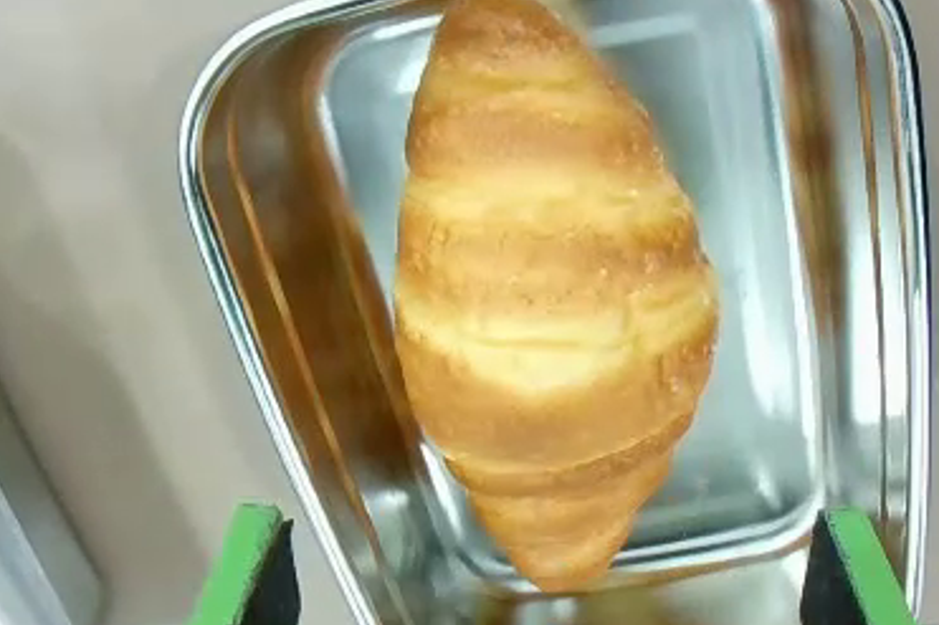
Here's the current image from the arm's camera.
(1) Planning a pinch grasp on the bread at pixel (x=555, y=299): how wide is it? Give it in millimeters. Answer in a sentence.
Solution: Side to side, the width of the bread at pixel (x=555, y=299) is about 66 mm.
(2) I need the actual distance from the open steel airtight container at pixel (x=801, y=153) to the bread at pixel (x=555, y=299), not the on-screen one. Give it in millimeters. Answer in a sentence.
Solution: The distance separating the open steel airtight container at pixel (x=801, y=153) and the bread at pixel (x=555, y=299) is roughly 69 mm.
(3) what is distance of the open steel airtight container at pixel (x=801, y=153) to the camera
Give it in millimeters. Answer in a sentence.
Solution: In this image, the depth of the open steel airtight container at pixel (x=801, y=153) is roughly 197 mm.
